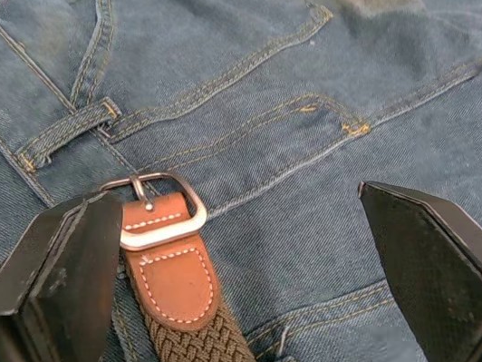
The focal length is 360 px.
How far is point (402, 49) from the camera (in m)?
0.247
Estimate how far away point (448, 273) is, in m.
0.066
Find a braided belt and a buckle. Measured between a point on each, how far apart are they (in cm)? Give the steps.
Braided belt: at (196, 335), depth: about 12.4 cm
Buckle: at (131, 240), depth: about 13.2 cm
Offset in the image plane: about 4.0 cm
Depth offset = 13.2 - 12.4 = 0.8 cm
Total distance = sqrt(offset in the image plane^2 + depth offset^2) = sqrt(4.0^2 + 0.8^2) = 4.1 cm
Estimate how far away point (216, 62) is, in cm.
23.0
